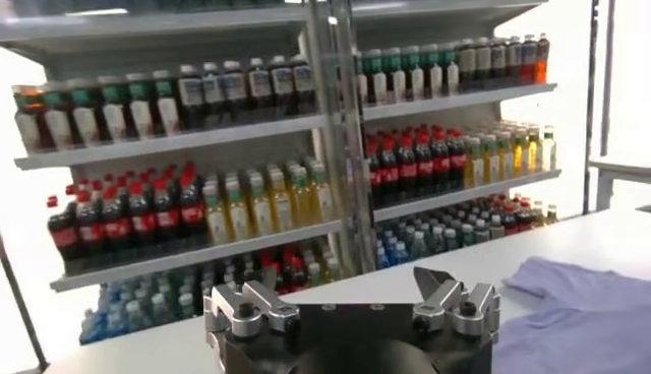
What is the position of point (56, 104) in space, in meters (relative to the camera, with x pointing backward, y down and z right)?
(-0.942, -0.250, -0.762)

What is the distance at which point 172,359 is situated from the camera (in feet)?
1.559

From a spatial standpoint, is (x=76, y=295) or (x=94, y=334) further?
(x=76, y=295)

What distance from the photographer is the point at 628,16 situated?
80.80 inches

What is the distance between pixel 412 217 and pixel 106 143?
1145 mm

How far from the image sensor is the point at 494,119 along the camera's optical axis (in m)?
1.696

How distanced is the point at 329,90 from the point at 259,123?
243mm

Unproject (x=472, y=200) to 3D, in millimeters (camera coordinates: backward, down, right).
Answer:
(-1561, 39, 685)

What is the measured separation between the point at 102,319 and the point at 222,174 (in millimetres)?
638

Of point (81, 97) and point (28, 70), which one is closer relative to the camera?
point (81, 97)

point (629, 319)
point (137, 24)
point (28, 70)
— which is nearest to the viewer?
point (629, 319)

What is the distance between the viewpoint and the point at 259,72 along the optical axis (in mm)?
1062

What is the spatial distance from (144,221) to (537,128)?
151.1 cm

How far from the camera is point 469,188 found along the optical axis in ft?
4.314

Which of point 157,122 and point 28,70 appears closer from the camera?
point 157,122

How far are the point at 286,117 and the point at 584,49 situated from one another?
6.516 feet

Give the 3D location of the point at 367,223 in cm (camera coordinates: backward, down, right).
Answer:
(-107.5, 9.8, 13.5)

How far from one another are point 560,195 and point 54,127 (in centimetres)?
197.2

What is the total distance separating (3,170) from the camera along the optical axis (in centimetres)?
129.5

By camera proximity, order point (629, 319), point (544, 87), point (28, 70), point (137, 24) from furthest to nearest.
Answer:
point (544, 87)
point (28, 70)
point (137, 24)
point (629, 319)

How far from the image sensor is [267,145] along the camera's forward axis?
1.415 meters

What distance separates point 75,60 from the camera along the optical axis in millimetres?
1198

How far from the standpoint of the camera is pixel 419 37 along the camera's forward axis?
1484 mm
